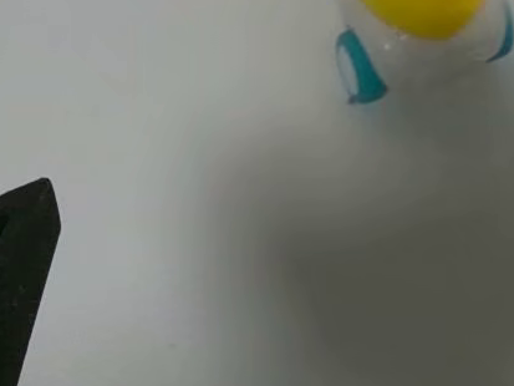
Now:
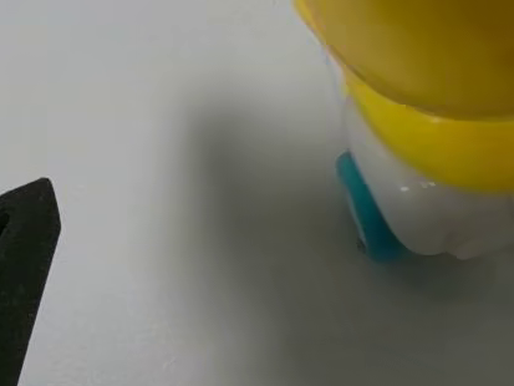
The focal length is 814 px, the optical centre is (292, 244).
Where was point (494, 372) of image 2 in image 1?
[420, 191]
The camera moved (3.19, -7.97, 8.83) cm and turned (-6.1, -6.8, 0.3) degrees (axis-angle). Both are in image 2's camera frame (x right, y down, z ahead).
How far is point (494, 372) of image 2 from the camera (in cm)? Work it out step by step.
Same point in image 1: (420, 191)
Lens distortion: small
Corrected for the turn = (420, 191) rotated by (6.1, 6.8, -0.3) degrees = (523, 99)
Parallax in y = 99 - 372 = -273 px
Pixels from centre = 99 - 244 = -145 px
Depth = (focal length × move down - pixels from centre × move ahead) / parallax = (814 × (-7.97) - (-145) × 8.83) / (-273) = (-6487.58 - (-1280.35)) / (-273) = -5207.23 / (-273) = 19.1 cm
